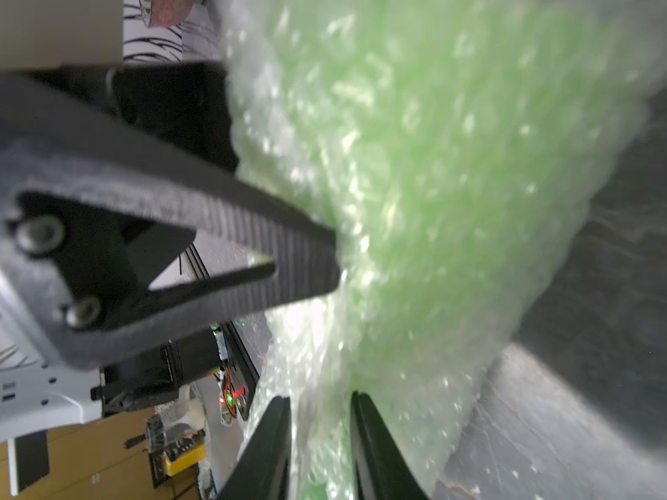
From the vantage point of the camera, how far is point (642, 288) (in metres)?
0.08

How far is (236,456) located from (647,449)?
506mm

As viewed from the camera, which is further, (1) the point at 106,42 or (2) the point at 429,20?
(1) the point at 106,42

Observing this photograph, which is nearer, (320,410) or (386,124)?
(386,124)

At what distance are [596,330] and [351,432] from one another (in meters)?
0.08

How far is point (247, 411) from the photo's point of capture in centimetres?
35.5

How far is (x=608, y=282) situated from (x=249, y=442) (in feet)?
0.35

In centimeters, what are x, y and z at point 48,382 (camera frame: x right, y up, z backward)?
(-27.5, -11.9, -25.5)

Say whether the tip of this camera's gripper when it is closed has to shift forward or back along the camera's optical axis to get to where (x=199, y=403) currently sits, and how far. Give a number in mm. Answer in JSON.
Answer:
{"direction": "forward", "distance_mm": 544}

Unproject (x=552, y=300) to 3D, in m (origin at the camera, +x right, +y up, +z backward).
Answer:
(0.071, -0.015, -0.095)

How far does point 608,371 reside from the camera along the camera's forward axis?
87 mm

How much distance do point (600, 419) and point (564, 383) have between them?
0.037ft

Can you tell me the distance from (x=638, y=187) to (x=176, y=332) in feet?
0.41

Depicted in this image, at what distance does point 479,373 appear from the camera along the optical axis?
0.375ft

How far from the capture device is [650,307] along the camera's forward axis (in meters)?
0.08

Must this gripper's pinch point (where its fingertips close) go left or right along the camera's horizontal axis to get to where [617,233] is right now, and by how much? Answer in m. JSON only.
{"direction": "right", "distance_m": 0.083}

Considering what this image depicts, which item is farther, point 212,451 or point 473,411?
point 212,451

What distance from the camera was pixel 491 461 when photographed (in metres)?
0.12

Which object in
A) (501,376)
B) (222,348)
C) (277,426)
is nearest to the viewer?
(277,426)

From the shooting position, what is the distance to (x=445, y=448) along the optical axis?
0.13m

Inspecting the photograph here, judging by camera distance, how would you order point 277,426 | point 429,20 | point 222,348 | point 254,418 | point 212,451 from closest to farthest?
1. point 429,20
2. point 277,426
3. point 254,418
4. point 222,348
5. point 212,451

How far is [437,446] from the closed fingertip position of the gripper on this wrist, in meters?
0.07

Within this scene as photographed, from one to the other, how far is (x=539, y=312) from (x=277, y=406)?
9.1 cm

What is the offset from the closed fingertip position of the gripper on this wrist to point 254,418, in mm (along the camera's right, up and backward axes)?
(-74, -103, -175)

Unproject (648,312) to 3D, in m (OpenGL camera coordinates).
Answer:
(0.084, -0.016, -0.079)

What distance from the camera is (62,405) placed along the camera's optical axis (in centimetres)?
26.3

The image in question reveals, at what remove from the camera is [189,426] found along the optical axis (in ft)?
2.04
